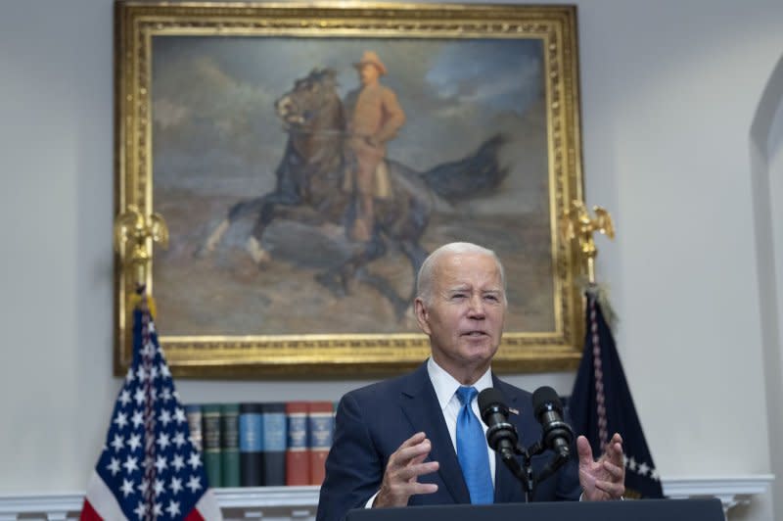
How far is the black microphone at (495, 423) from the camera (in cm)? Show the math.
Edge pixels: (489, 387), (509, 459)
Actual size across the view: about 17.8 cm
Size in the image = sqrt((509 - 489)^2 + (459 - 387)^2) = 75 px
Focal length: about 1280 px
Distance from the camera = focal length * actual size / size in the image = 1280 * 17.8 / 75 = 303.8 cm
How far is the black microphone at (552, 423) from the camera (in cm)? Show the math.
Edge pixels: (545, 385), (564, 460)
Actual size across the view: about 18.7 cm
Size in the image = sqrt((564 - 545)^2 + (460 - 385)^2) = 77 px
Distance from the camera = focal length * actual size / size in the image = 1280 * 18.7 / 77 = 310.9 cm
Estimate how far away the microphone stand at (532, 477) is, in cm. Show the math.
Edge pixels: (501, 458), (569, 458)
Actual size across the view: about 16.2 cm
Size in the image = 569 - 501 = 68 px
Distance from the camera = focal length * actual size / size in the image = 1280 * 16.2 / 68 = 304.9 cm
